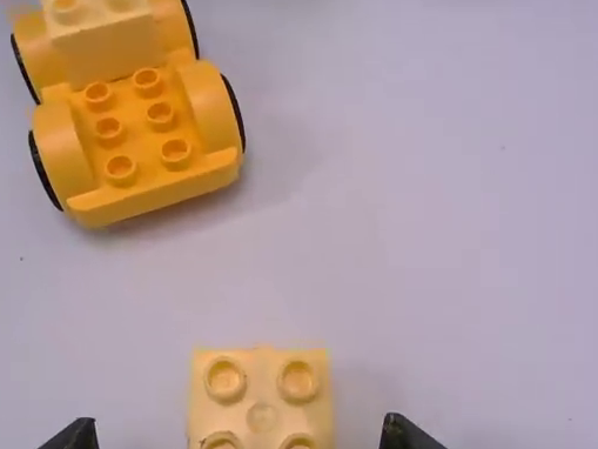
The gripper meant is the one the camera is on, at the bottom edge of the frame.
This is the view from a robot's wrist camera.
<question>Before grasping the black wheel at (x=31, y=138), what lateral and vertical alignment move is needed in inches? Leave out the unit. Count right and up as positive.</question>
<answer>(-2.4, 2.0)</answer>
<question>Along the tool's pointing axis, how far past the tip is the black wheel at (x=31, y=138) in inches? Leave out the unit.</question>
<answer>2.5</answer>
